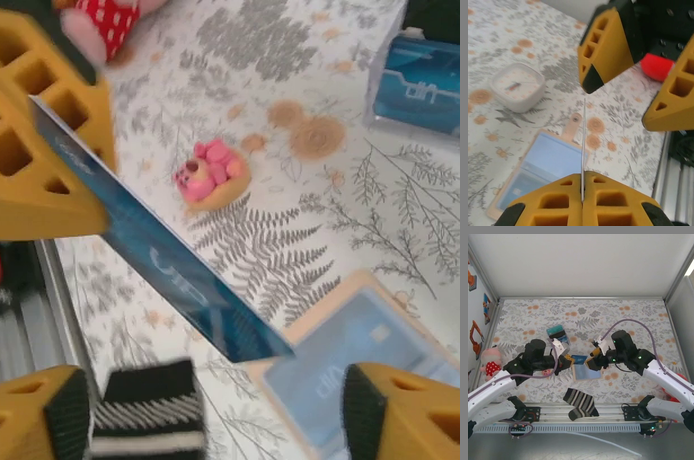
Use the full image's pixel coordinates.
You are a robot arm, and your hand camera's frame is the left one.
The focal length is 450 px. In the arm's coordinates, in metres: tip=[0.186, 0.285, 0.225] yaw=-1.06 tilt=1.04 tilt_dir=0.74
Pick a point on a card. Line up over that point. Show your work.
Card: at (382, 350)
Spot straight below the gripper: (346, 448)
Error right in the image: about 0.031 m
Error up in the image: about 0.054 m
Image right, in the arm's axes = (cos(yaw), sin(yaw)) = (cos(-1.06), sin(-1.06)) = (0.489, -0.872)
Image up, in the arm's axes = (-sin(yaw), cos(yaw)) = (0.872, 0.489)
Move = error right * image right + error up * image up = 0.031 * (0.489, -0.872) + 0.054 * (0.872, 0.489) = (0.062, -0.001) m
Goal = tip + move = (0.186, 0.285) + (0.062, -0.001) = (0.248, 0.284) m
Distance to move = sqrt(0.062^2 + (-0.001)^2) = 0.062 m
Lined up before the move (within 0.02 m)? 0.062 >= 0.02, so no
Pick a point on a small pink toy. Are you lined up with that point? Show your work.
Small pink toy: at (211, 170)
Spot straight below the gripper: (346, 448)
Error right in the image: about -0.070 m
Error up in the image: about 0.200 m
Image right, in the arm's axes = (cos(yaw), sin(yaw)) = (cos(-1.06), sin(-1.06)) = (0.489, -0.872)
Image up, in the arm's axes = (-sin(yaw), cos(yaw)) = (0.872, 0.489)
Move = error right * image right + error up * image up = -0.070 * (0.489, -0.872) + 0.200 * (0.872, 0.489) = (0.140, 0.159) m
Goal = tip + move = (0.186, 0.285) + (0.140, 0.159) = (0.326, 0.444) m
Distance to move = sqrt(0.140^2 + 0.159^2) = 0.212 m
Lined up (within 0.02 m)? 0.212 >= 0.02, so no
